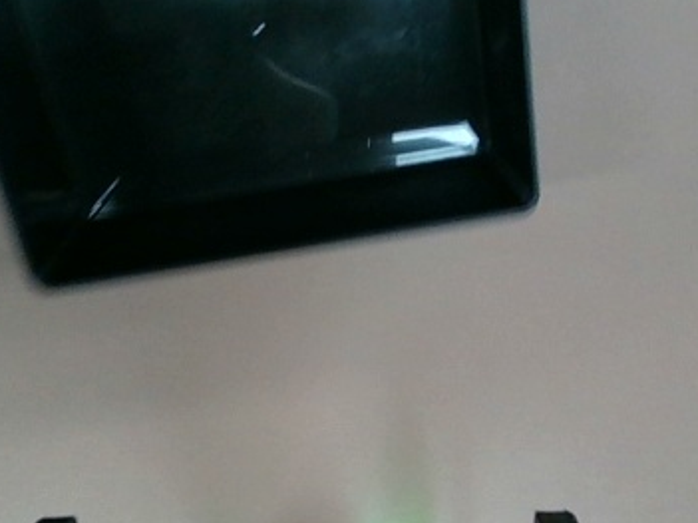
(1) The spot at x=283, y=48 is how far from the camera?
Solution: 522 mm
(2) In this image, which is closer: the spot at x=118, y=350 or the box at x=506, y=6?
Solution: The box at x=506, y=6
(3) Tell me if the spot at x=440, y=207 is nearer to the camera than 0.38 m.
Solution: No
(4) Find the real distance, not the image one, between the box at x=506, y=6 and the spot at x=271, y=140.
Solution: 184 mm
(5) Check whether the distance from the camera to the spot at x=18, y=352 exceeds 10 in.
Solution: Yes
